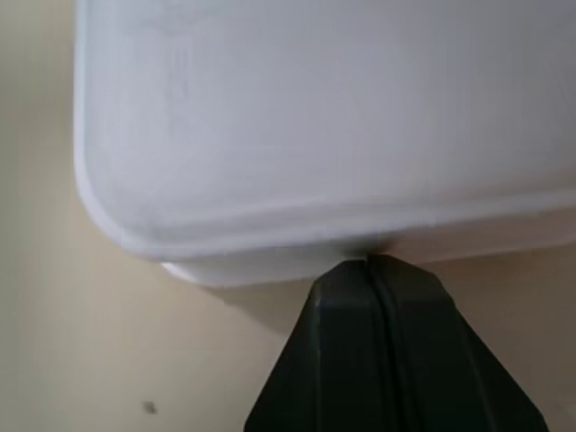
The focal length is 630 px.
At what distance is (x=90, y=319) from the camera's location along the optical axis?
0.110 meters

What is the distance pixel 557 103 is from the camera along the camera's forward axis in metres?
0.084

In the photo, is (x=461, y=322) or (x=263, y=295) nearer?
(x=461, y=322)

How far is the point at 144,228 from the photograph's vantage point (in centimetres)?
8.6

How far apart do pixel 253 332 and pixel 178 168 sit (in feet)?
0.099

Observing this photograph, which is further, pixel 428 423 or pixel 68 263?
pixel 68 263

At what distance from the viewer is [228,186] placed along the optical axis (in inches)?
3.38

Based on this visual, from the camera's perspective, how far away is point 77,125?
3.61 inches

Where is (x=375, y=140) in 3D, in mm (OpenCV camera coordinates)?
(12, -10, 84)

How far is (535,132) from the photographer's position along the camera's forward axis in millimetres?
82

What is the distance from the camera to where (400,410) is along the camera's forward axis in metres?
0.062

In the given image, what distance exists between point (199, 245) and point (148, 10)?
3.7 centimetres

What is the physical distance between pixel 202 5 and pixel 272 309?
1.87 inches

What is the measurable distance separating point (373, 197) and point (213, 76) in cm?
2.9

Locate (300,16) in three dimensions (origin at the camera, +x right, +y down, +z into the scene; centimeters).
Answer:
(0.2, -2.9, 9.1)

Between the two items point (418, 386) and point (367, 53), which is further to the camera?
point (367, 53)

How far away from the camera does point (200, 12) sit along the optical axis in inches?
3.66

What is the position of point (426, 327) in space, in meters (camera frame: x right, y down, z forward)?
(0.015, 0.012, 0.069)

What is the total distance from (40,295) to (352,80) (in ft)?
0.221

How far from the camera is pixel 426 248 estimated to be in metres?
0.086

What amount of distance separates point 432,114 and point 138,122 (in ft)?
0.133
